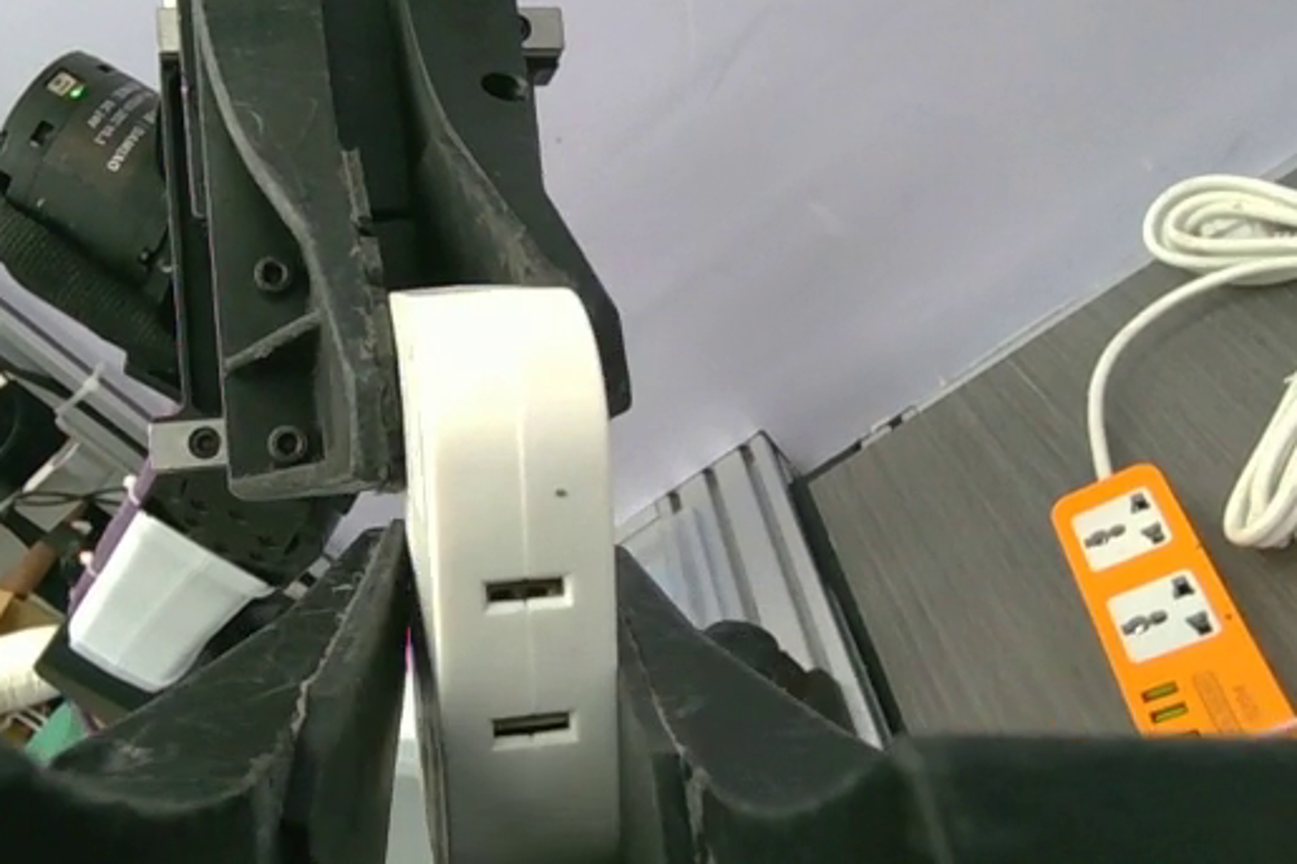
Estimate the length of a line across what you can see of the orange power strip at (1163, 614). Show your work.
Physical size ≈ 4.8 cm
Edge pixels: (1105, 646), (1220, 584)
Size in pixels = √((1220 - 1105)² + (646 - 584)²) = 131 px
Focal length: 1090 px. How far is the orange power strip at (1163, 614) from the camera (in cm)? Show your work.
Depth = focal length · physical size / size in pixels = 1090 · 4.8 / 131 = 39.9 cm
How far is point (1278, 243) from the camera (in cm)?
50.5
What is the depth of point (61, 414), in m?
0.682
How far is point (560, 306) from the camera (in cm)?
10.2
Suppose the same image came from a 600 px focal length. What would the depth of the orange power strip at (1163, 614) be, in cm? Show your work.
Depth = focal length · physical size / size in pixels = 600 · 4.8 / 131 = 22.0 cm
